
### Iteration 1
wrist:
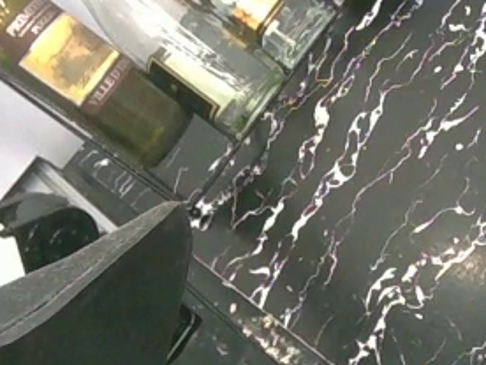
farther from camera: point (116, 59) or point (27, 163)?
Point (27, 163)
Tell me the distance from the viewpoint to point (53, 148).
~94.0 cm
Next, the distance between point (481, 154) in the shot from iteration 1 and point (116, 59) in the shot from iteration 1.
~33.5 cm

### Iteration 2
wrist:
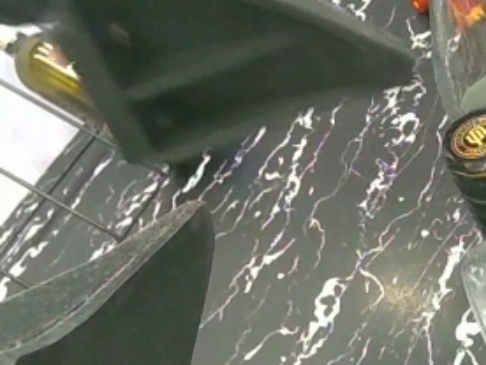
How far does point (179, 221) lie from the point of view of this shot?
~13.1 cm
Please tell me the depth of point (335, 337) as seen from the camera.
~54.7 cm
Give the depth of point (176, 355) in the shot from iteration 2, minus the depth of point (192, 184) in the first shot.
-59.6 cm
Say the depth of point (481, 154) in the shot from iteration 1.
~52.4 cm
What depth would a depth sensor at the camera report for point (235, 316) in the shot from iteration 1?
~60.6 cm
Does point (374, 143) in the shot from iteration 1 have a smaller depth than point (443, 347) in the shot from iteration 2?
No
